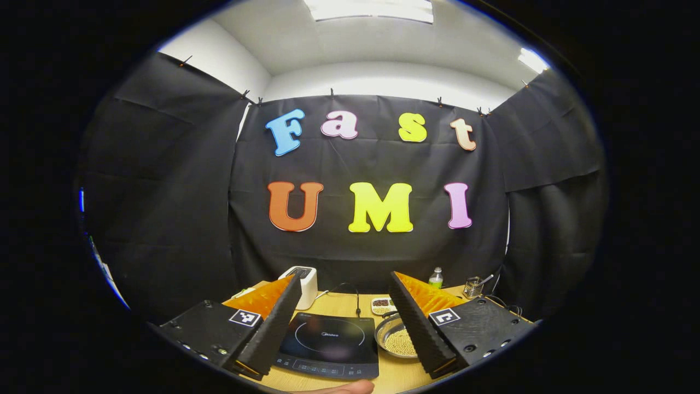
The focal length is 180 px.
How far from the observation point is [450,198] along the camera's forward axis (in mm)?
850

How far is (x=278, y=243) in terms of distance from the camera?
0.853 meters

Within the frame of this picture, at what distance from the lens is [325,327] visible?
0.390 m

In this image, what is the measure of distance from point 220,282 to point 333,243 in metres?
0.700

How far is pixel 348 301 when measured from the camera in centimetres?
63.9

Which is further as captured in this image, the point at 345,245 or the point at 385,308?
the point at 345,245

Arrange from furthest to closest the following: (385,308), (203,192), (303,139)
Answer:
(303,139) > (203,192) > (385,308)

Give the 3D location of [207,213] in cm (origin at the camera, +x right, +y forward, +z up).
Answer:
(-72.8, 68.8, -8.2)

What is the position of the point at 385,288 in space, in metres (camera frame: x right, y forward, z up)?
(0.197, 0.796, -0.531)

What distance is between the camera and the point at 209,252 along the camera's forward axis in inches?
25.53

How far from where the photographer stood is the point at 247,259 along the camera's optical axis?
2.708 ft

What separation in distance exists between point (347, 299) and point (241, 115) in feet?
4.618

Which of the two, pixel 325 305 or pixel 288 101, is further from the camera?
pixel 288 101

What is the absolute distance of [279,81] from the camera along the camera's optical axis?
4.693 ft

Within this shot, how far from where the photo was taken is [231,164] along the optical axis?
2.864 ft

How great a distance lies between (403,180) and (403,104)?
2.128 ft

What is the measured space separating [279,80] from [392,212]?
199.2 centimetres
